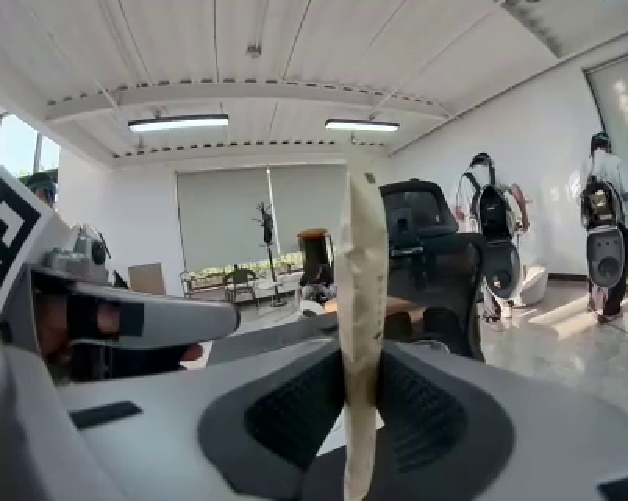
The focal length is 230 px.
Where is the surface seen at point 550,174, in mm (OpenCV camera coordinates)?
(2823, -898, 1865)

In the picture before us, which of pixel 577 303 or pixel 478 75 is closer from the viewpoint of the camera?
pixel 577 303

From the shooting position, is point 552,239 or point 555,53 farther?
point 552,239

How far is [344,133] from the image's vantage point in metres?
4.060

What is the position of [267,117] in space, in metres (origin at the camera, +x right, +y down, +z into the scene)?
(-0.753, -1.952, 3.262)

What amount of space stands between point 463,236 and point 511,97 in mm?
3300

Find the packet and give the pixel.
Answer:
[363, 255]

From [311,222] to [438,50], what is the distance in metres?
3.535

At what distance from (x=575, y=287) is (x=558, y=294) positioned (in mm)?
293

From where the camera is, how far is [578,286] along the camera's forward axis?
1628mm

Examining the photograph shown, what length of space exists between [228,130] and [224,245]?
2016mm

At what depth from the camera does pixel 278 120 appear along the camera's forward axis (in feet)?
11.146

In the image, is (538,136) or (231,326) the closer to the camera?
(231,326)

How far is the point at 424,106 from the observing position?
291.4 centimetres

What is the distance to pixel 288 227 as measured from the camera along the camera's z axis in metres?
4.572

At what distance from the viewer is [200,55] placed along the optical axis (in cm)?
177.5

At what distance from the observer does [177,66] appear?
1.850m

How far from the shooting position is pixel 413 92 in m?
2.646
